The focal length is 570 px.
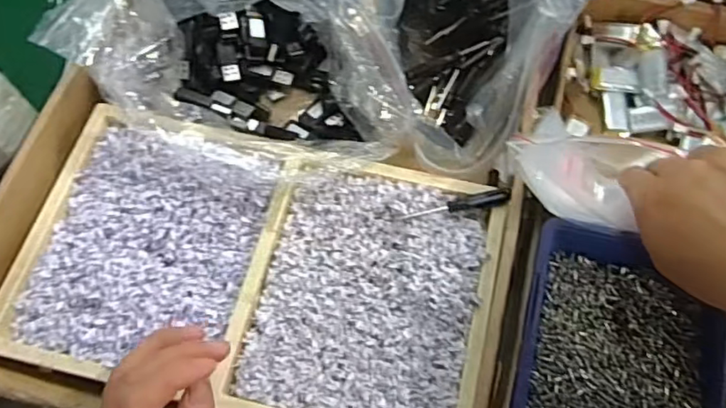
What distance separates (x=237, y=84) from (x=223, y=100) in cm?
2.2

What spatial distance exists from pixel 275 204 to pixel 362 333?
11.3cm

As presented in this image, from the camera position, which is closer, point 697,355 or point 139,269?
point 697,355

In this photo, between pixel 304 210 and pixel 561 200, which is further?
pixel 304 210

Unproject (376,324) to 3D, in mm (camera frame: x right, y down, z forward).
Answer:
(10, 83, 386)

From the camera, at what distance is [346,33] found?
410mm

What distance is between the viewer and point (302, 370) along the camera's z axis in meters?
0.374

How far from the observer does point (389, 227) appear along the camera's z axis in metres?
0.418

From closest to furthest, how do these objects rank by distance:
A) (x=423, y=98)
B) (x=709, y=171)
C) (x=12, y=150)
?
(x=709, y=171) < (x=12, y=150) < (x=423, y=98)

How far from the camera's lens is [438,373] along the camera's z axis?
36.3 centimetres

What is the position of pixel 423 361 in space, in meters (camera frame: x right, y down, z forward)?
(0.039, 0.103, 0.367)

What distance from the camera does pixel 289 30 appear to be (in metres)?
0.482

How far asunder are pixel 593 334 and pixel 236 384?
0.771ft

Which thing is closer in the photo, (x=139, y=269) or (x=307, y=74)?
(x=139, y=269)

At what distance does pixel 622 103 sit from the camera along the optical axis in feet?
1.501

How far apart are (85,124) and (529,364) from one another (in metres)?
0.368

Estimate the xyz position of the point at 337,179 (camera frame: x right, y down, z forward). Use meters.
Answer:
(-0.019, -0.018, 0.433)

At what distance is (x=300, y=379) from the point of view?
0.371 m

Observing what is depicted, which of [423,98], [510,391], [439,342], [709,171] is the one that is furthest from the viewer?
[423,98]

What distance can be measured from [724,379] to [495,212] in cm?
17.4

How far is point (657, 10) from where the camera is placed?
0.447 m

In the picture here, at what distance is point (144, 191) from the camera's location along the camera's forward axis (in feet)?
1.372
